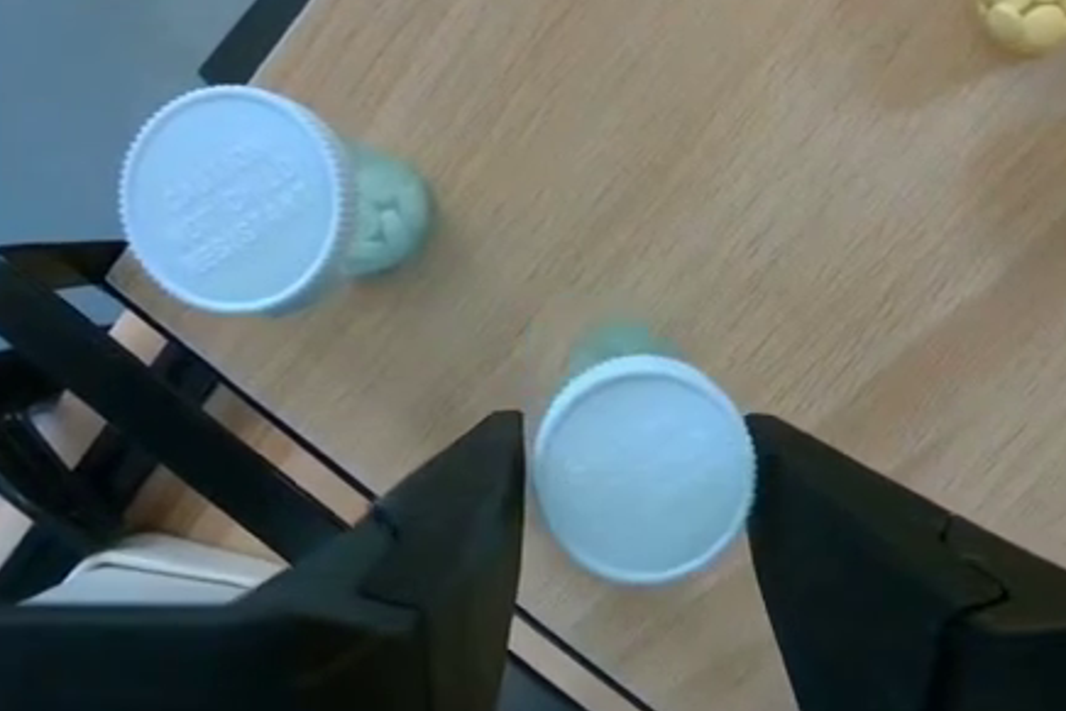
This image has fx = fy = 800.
Q: Measured side to side, is the white-capped green bottle located at (x=644, y=463) larger than 14 mm? Yes or no?
A: Yes
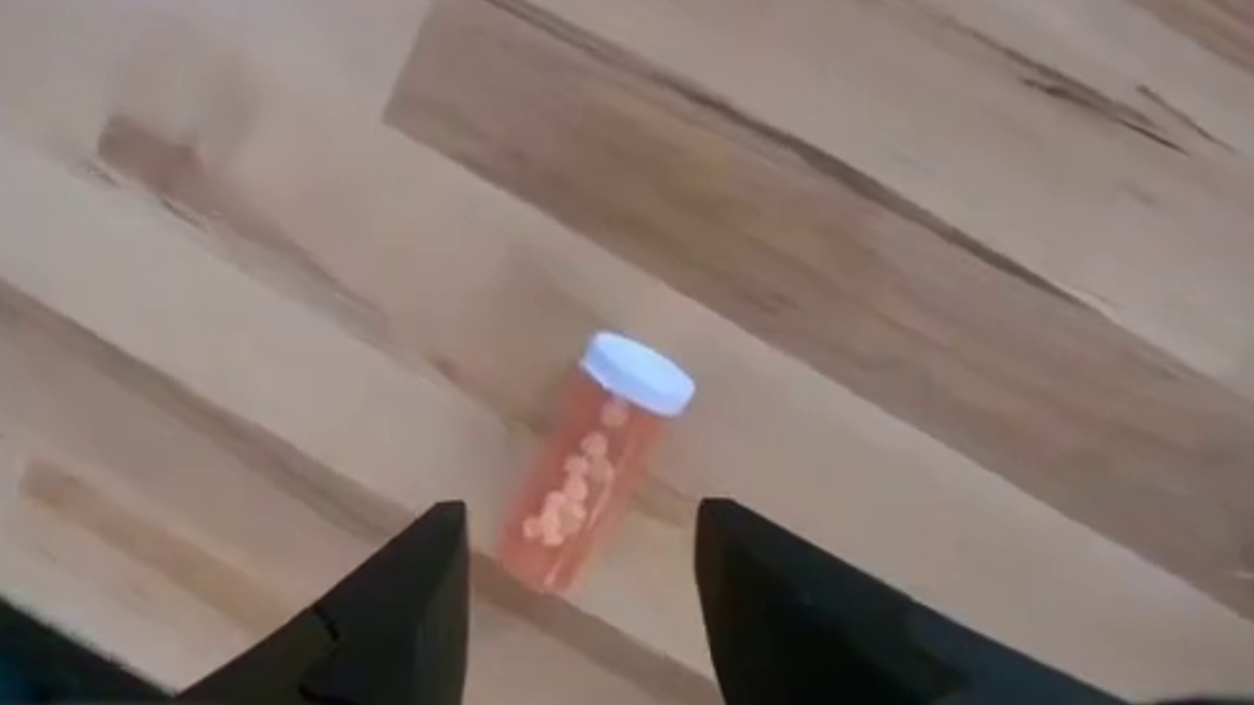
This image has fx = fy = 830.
Q: Measured side to side, is the pink-red bottle located at (x=583, y=472) larger than 50 mm? Yes or no?
A: No
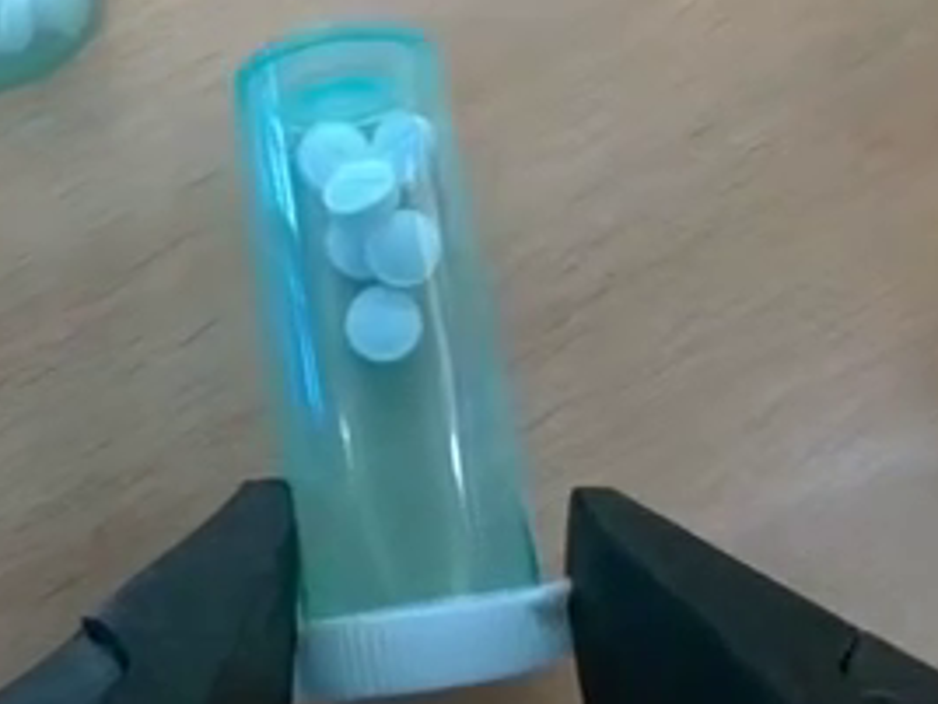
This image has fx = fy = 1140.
Q: Measured side to side, is the teal bottle located at (x=393, y=373) larger than 49 mm? Yes or no?
A: No
